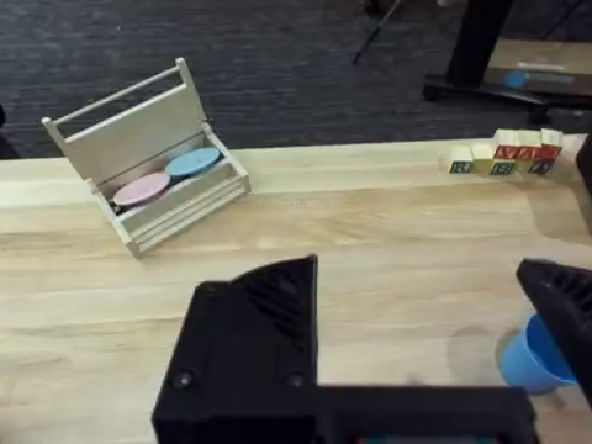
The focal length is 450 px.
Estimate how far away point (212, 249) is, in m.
0.612
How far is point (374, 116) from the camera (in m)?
1.997
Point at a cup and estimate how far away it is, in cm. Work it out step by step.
Pixel: (533, 364)
Opposite edges: (515, 336), (547, 391)
Size in pixels = sqrt((547 - 515)**2 + (391 - 336)**2) = 64 px
Real size ~ 6.5 cm
Distance from the camera = focal length * real size / size in pixels = 450 * 6.5 / 64 = 45.7 cm
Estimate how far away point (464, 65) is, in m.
1.839
